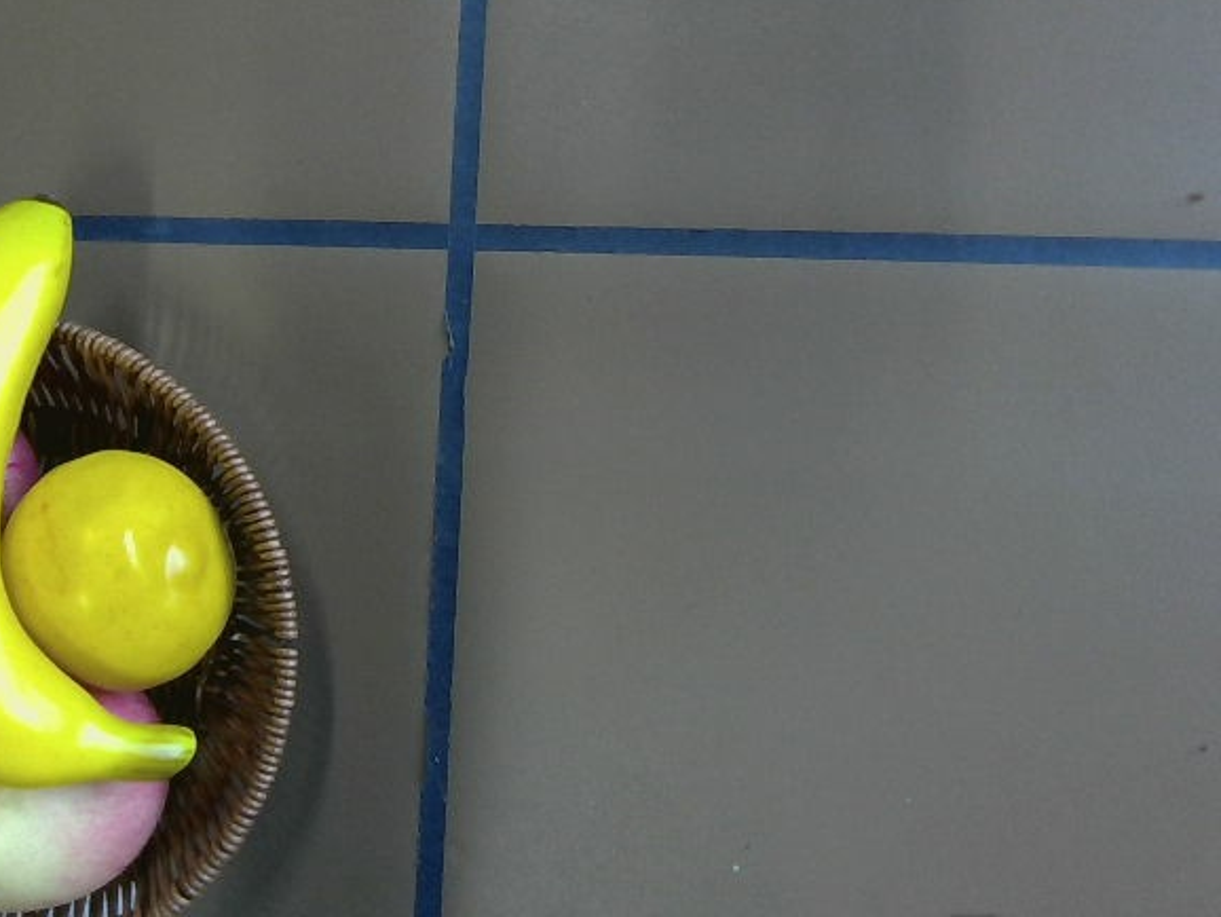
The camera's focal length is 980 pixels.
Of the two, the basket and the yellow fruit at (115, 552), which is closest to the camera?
I'd say the yellow fruit.
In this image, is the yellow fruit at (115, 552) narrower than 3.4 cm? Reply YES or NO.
NO
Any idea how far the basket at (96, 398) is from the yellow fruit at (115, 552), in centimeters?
Approximately 8.4 cm.
